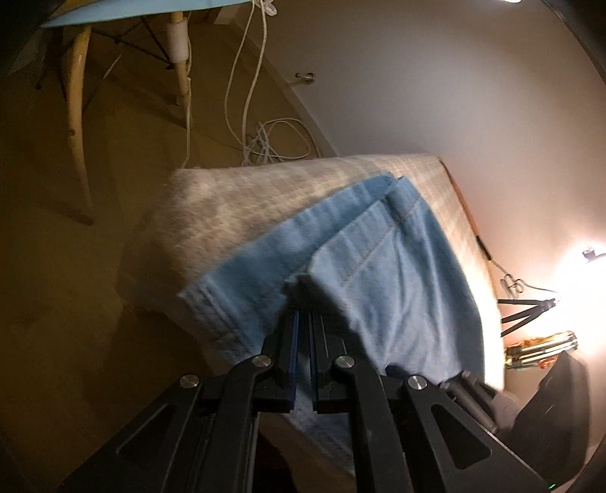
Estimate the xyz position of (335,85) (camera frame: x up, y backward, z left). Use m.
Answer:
(0.582, -0.638, -0.112)

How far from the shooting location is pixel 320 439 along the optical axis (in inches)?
4.59

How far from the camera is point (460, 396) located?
0.447 ft

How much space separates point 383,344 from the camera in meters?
0.164

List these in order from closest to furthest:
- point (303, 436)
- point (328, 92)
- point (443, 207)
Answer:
point (303, 436) → point (443, 207) → point (328, 92)

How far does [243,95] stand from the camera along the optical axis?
26.12 inches

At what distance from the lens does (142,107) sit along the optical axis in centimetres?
45.2

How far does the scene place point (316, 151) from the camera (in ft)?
2.550

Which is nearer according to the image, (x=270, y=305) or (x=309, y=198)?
(x=270, y=305)

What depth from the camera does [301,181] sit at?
179 millimetres

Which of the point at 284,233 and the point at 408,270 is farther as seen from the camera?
the point at 408,270

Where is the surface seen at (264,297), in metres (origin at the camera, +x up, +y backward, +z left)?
(-0.023, -0.128, 0.021)

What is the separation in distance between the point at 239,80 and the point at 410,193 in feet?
2.663

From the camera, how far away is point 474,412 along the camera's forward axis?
118mm

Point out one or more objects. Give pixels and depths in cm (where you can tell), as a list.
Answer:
- brown wooden floor (76, 265)
- bright lamp (583, 258)
- plain light wall (435, 76): 42.0 cm
- pants (378, 273): 18.2 cm
- pale checked blanket (235, 204): 14.2 cm

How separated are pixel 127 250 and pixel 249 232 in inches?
4.27

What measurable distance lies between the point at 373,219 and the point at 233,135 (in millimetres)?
577

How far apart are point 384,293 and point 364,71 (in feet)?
2.376
